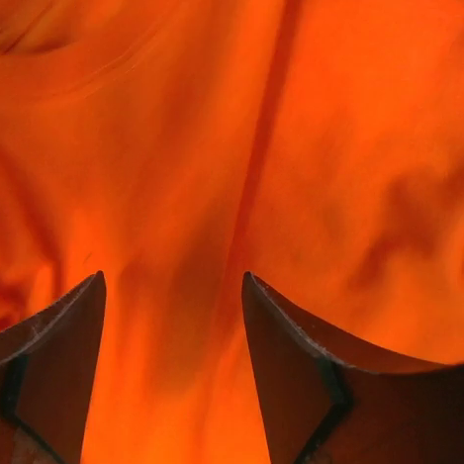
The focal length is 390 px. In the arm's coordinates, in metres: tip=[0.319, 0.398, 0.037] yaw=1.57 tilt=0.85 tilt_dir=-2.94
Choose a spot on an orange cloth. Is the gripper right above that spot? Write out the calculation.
Orange cloth: pixel (175, 142)
Spot straight below the gripper: (180, 278)
Gap right in the image ≈ -0.001 m
Gap up in the image ≈ 0.056 m
Image right, in the arm's axes = (cos(yaw), sin(yaw)) = (cos(1.57), sin(1.57)) = (0.001, 1.000)
Image up, in the arm's axes = (-sin(yaw), cos(yaw)) = (-1.000, 0.001)
Move = gap right × image right + gap up × image up = -0.001 × (0.001, 1.000) + 0.056 × (-1.000, 0.001) = (-0.056, -0.001) m
New position = tip + move = (0.319, 0.398) + (-0.056, -0.001) = (0.263, 0.397) m
Length of the move = √((-0.056)² + (-0.001)²) = 0.056 m
Lined up (within 0.02 m)? 0.056 ≥ 0.02, so no
